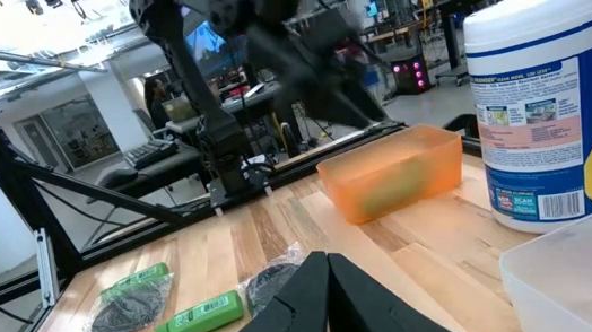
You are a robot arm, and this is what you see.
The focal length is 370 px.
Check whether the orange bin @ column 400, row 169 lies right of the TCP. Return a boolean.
true
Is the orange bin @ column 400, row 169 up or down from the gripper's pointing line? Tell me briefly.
Move down.
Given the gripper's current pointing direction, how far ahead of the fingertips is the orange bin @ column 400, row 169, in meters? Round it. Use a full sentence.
For the fingertips to be even with the orange bin @ column 400, row 169, the arm must advance 0.36 meters.
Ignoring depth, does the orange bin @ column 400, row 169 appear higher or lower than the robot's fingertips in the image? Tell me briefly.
In the image, the orange bin @ column 400, row 169 appears higher than the robot's fingertips.
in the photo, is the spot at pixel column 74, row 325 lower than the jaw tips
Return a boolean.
True.
